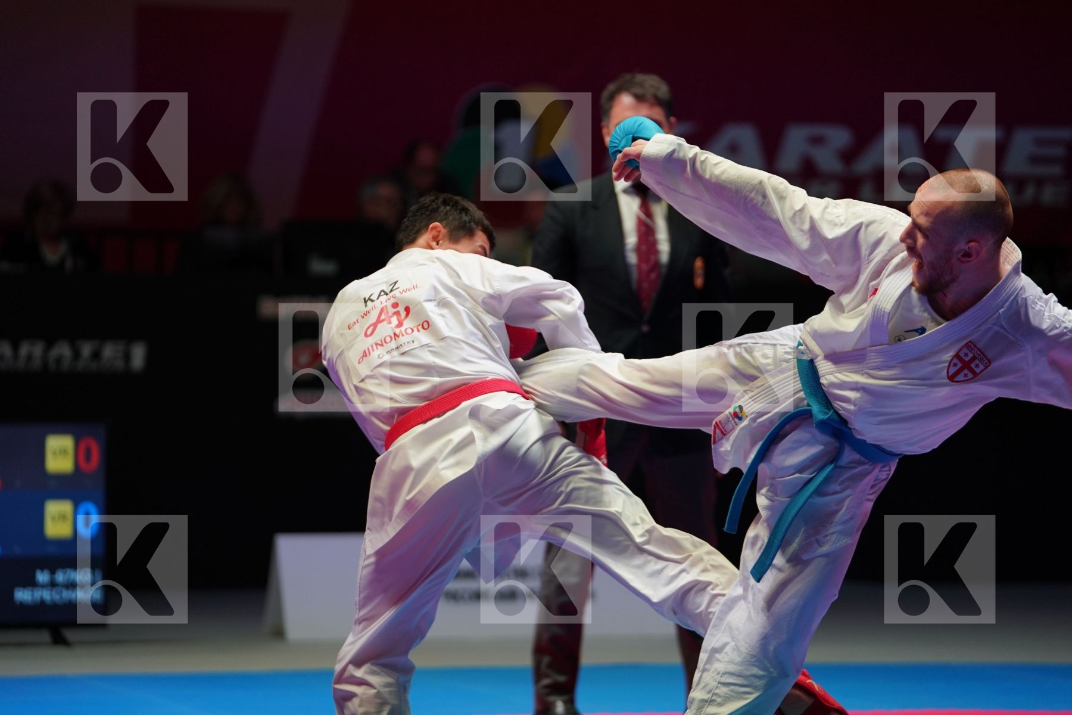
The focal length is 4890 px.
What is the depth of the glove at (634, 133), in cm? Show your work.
Opposite edges: (643, 116), (613, 160)
Real span ≈ 10.1 cm
Span in the image = sqrt((643 - 613)^2 + (160 - 116)^2) = 53 px
Distance = focal length * real span / span in the image = 4890 * 10.1 / 53 = 931.9 cm
